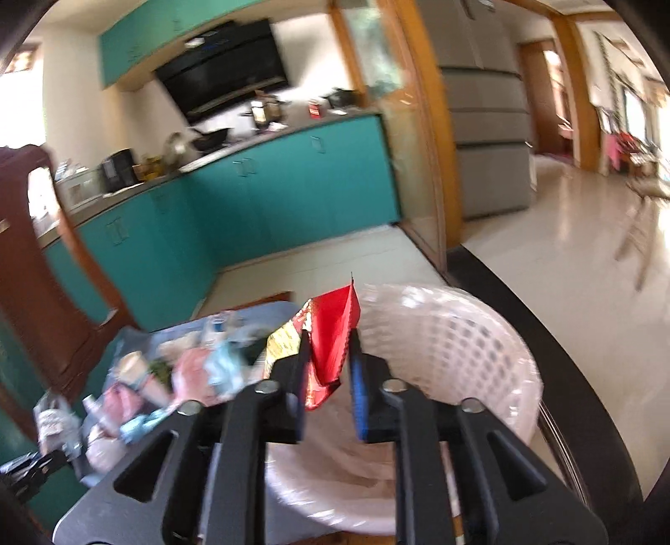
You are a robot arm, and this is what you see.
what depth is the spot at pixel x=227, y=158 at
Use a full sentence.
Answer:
Measured from the camera, the spot at pixel x=227, y=158 is 53.2 in away.
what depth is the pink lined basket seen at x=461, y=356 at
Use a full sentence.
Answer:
Measured from the camera, the pink lined basket seen at x=461, y=356 is 11.5 in away.
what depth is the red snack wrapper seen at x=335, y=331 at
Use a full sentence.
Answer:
Measured from the camera, the red snack wrapper seen at x=335, y=331 is 4.4 in away.
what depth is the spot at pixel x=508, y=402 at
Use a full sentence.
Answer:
Measured from the camera, the spot at pixel x=508, y=402 is 7.1 in away.
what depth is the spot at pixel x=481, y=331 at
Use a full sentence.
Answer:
Measured from the camera, the spot at pixel x=481, y=331 is 10.0 in away.
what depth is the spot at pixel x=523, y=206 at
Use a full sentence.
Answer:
Measured from the camera, the spot at pixel x=523, y=206 is 56.2 in away.
